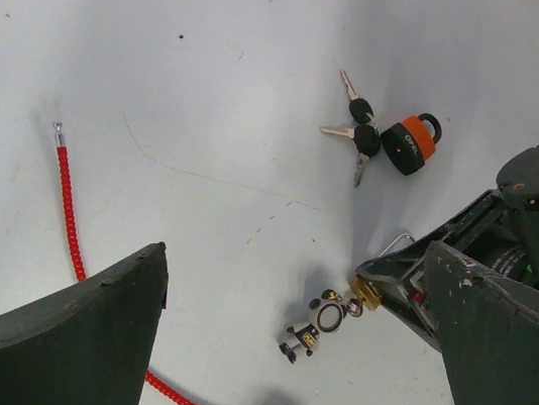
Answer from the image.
How much does the wrist need to advance for the fingertips to be even with the key at 360,108? ~0.234m
The key at 360,108 sideways from the fingers: how far? right 0.057m
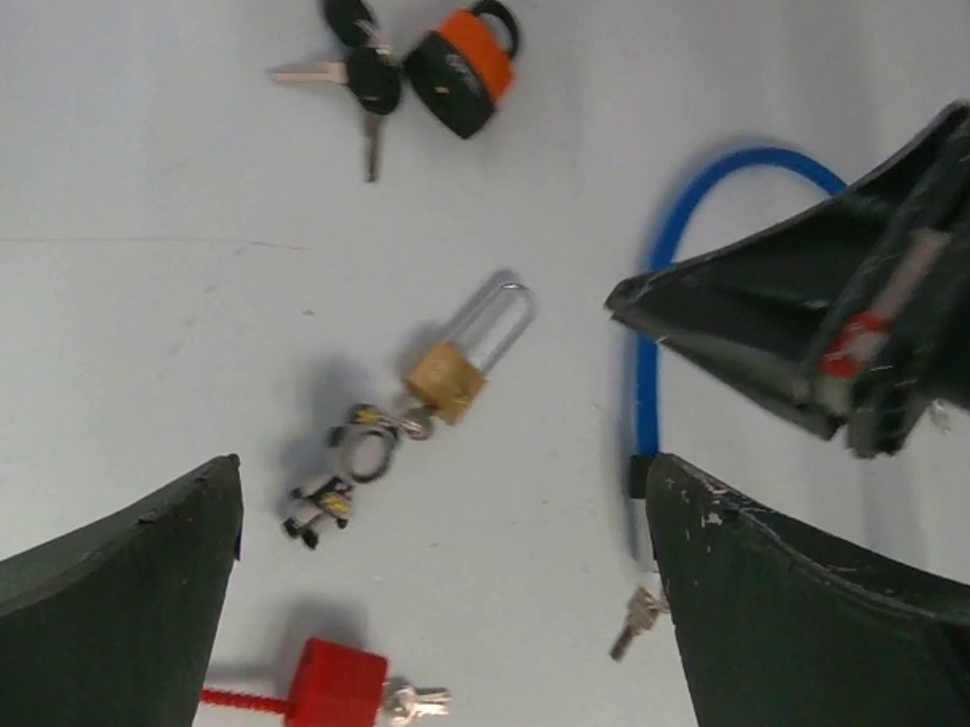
How much does the wrist need to advance for the fingertips to be even with the padlock at 448,376? ~0.114m
The key at 646,606 sideways from the fingers: how far? right 0.107m
